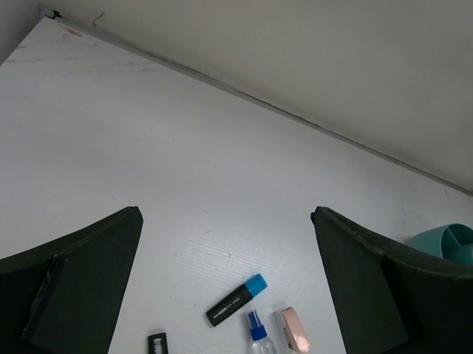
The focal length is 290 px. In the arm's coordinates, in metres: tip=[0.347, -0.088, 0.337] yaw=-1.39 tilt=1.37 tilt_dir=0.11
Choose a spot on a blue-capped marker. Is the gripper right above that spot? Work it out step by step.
Blue-capped marker: at (242, 295)
Where the gripper would land: (159, 287)
Offset right in the picture ≈ 0.124 m
Offset up in the picture ≈ -0.010 m
Picture right, in the arm's axes = (cos(yaw), sin(yaw)) = (cos(-1.39), sin(-1.39)) = (0.180, -0.984)
Picture up, in the arm's axes = (-sin(yaw), cos(yaw)) = (0.984, 0.180)
Move = offset right × picture right + offset up × picture up = 0.124 × (0.180, -0.984) + (-0.010) × (0.984, 0.180) = (0.012, -0.124) m
New position = tip + move = (0.347, -0.088) + (0.012, -0.124) = (0.359, -0.212) m
Length of the move = √(0.012² + (-0.124)²) = 0.125 m
Lined up (within 0.02 m)? 0.125 ≥ 0.02, so no
